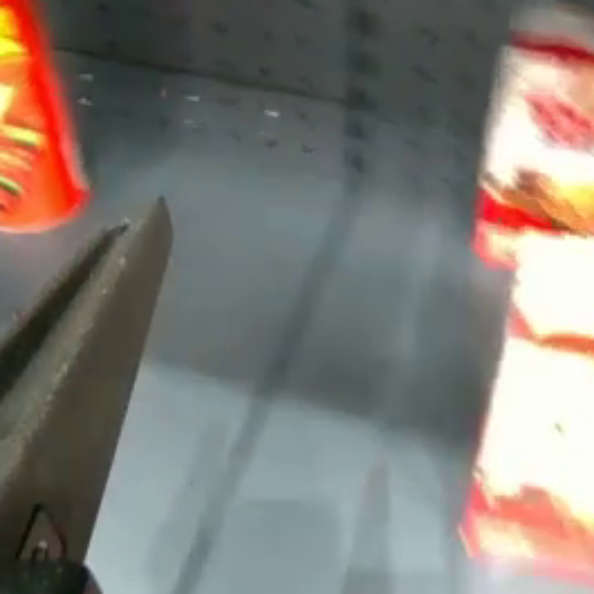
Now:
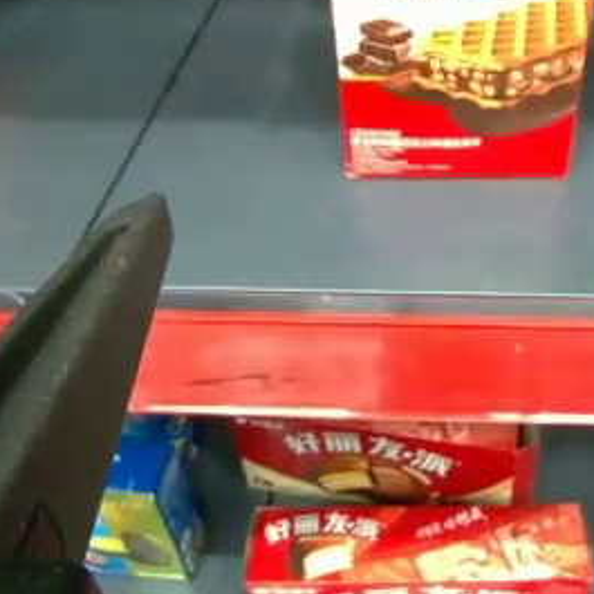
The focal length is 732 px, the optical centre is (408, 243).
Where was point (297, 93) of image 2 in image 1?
[426, 372]
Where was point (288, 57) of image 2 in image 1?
[419, 310]
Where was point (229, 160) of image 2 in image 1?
[351, 471]
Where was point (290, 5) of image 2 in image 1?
[426, 223]
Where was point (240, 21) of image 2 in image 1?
[373, 240]
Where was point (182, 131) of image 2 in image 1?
[306, 414]
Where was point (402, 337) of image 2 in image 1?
out of view
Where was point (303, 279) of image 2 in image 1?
out of view
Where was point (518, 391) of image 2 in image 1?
out of view
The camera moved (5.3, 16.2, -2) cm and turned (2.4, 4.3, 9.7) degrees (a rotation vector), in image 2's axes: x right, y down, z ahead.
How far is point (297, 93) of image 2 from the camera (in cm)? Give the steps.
Match in image 1: (426, 372)
Lens distortion: small
With the camera's turn undone = (426, 372) rotated by (-2.4, -4.3, -9.7) degrees = (395, 403)
Disparity in y = 403 - 93 = 310 px
Pixels from centre = 403 - 243 = 160 px
Depth = (focal length × move down - pixels from centre × move ahead) / disparity = (732 × 16.2 - 160 × (-2)) / 310 = (11858.4 - (-320)) / 310 = 12178.4 / 310 = 39.3 cm
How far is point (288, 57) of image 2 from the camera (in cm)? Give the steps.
Match in image 1: (419, 310)
Lens distortion: small
With the camera's turn undone = (419, 310) rotated by (-2.4, -4.3, -9.7) degrees = (378, 343)
Disparity in y = 343 - 57 = 286 px
Pixels from centre = 343 - 243 = 100 px
Depth = (focal length × move down - pixels from centre × move ahead) / disparity = (732 × 16.2 - 100 × (-2)) / 286 = (11858.4 - (-200)) / 286 = 12058.4 / 286 = 42.2 cm
